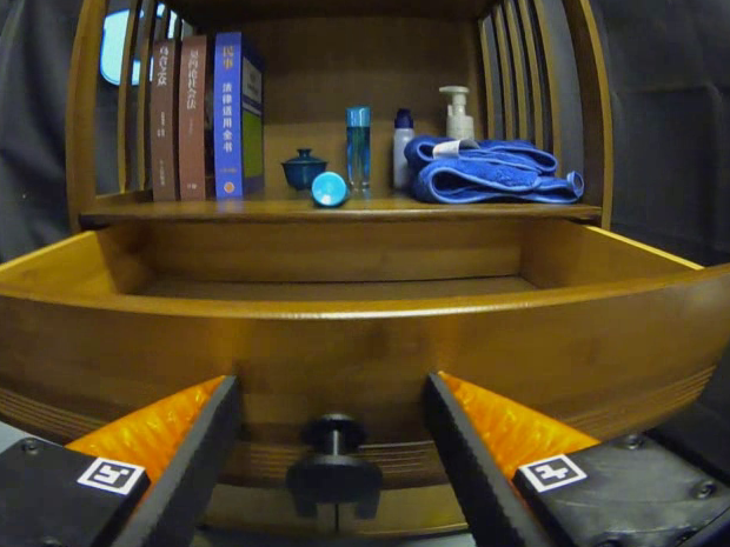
> From pixel column 557, row 166, how far is the pump dispenser at column 458, row 113?
~221 mm
> From this vantage point, how far off is pixel column 422, row 200?
Around 388 mm.
> Which is at less depth: pixel column 174, row 249 or the small lidded cup?
Pixel column 174, row 249 is closest.
